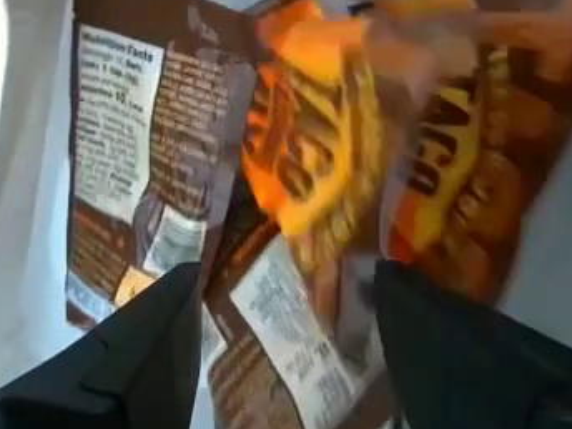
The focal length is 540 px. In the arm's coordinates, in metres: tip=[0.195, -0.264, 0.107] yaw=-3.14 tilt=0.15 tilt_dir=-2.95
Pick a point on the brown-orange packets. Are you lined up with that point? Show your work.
Brown-orange packets: at (328, 170)
Going straight down, the gripper lands at: (249, 220)
Gap right in the picture ≈ 0.017 m
Gap up in the picture ≈ 0.016 m
Picture right, in the arm's axes = (cos(yaw), sin(yaw)) = (cos(-3.14), sin(-3.14)) = (-1.000, -0.002)
Picture up, in the arm's axes = (-sin(yaw), cos(yaw)) = (0.002, -1.000)
Move = gap right × picture right + gap up × picture up = 0.017 × (-1.000, -0.002) + 0.016 × (0.002, -1.000) = (-0.017, -0.016) m
New position = tip + move = (0.195, -0.264) + (-0.017, -0.016) = (0.178, -0.280) m
Length of the move = √((-0.017)² + (-0.016)²) = 0.023 m
Lined up (within 0.02 m)? 0.023 ≥ 0.02, so no
